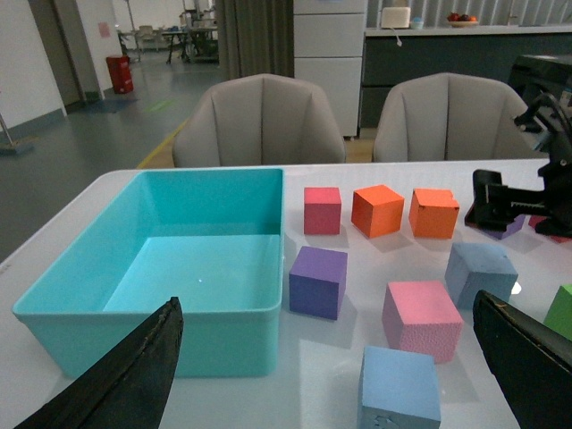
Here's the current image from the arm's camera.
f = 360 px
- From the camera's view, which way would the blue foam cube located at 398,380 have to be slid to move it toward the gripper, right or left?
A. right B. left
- B
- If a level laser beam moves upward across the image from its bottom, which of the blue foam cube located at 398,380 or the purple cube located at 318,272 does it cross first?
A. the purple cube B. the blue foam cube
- B
